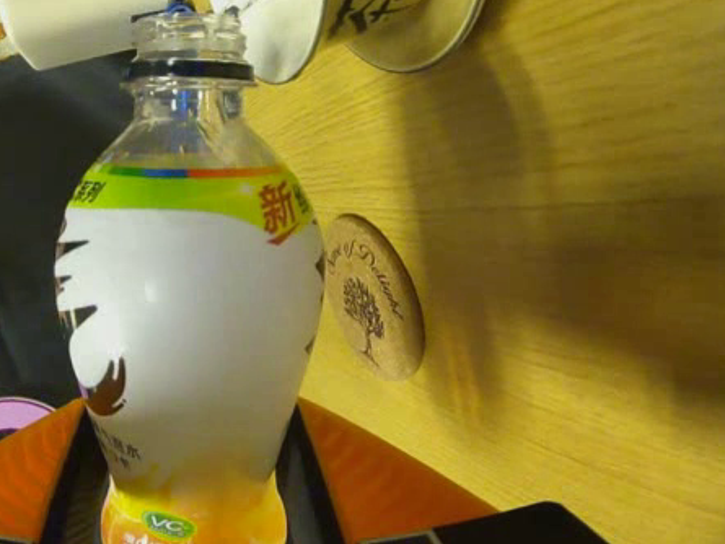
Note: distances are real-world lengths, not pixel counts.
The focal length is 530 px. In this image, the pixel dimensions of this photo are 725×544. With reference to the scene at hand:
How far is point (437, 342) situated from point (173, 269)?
0.14m

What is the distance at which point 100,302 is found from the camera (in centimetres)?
8.3

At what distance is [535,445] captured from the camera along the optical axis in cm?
16.2

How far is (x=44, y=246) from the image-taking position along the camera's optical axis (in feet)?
1.86

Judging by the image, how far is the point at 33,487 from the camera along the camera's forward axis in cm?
7.9

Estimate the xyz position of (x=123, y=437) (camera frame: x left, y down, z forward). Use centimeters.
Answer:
(4.6, 4.0, 9.4)

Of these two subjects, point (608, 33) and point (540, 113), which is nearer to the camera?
point (608, 33)

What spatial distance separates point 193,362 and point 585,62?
4.00 inches

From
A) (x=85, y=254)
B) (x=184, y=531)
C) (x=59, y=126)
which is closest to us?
(x=85, y=254)

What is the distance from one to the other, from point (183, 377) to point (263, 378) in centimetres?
1.6

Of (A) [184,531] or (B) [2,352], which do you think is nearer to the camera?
(A) [184,531]

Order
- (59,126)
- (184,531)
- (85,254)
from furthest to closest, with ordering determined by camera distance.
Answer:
(59,126), (184,531), (85,254)

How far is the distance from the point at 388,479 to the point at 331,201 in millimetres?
178

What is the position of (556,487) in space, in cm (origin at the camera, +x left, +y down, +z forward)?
(-7.1, 8.3, 15.6)

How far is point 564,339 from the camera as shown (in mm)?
136

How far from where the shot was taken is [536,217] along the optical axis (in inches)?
5.14

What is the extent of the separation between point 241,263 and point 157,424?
1.60 inches

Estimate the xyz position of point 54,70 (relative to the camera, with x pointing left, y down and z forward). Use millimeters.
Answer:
(387, -294, 537)

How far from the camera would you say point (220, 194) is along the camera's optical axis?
0.280 ft

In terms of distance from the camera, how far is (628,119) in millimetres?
92

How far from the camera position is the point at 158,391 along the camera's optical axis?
8.8cm

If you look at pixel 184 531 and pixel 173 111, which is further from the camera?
pixel 184 531

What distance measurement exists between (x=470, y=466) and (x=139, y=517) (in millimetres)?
139
